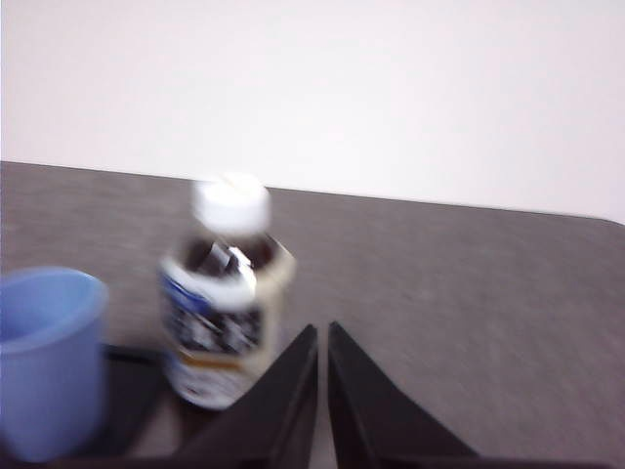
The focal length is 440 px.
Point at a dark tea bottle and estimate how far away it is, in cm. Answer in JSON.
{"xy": [223, 294], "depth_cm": 19.3}
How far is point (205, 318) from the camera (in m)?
0.197
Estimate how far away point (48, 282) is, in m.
0.302
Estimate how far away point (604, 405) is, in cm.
36.8
